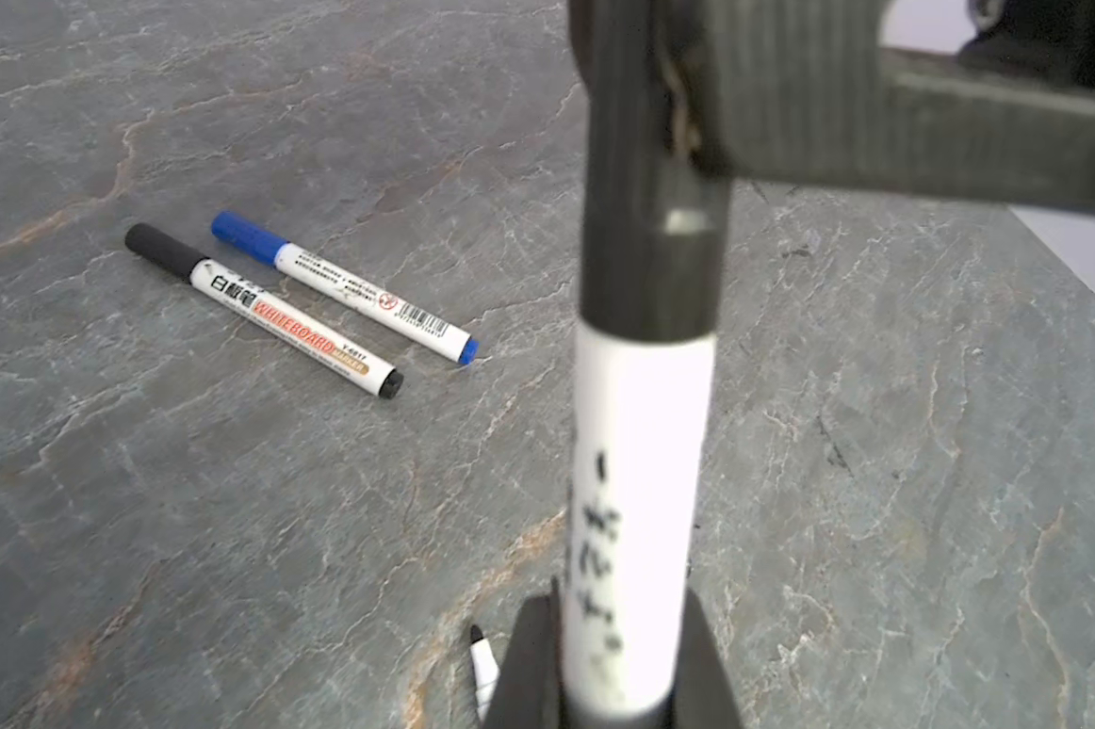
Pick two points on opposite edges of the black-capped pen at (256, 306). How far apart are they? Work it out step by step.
True span ≈ 14.1 cm
Edge pixels: (128, 230), (399, 391)
Span in the image = √((399 - 128)² + (391 - 230)²) = 315 px
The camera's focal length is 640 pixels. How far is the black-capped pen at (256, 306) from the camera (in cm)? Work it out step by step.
Distance = focal length · true span / span in the image = 640 · 14.1 / 315 = 28.6 cm
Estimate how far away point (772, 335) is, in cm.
39.3
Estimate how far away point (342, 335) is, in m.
0.29
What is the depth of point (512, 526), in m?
0.28
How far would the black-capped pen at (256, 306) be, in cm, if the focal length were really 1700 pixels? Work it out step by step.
Distance = focal length · true span / span in the image = 1700 · 14.1 / 315 = 76.1 cm
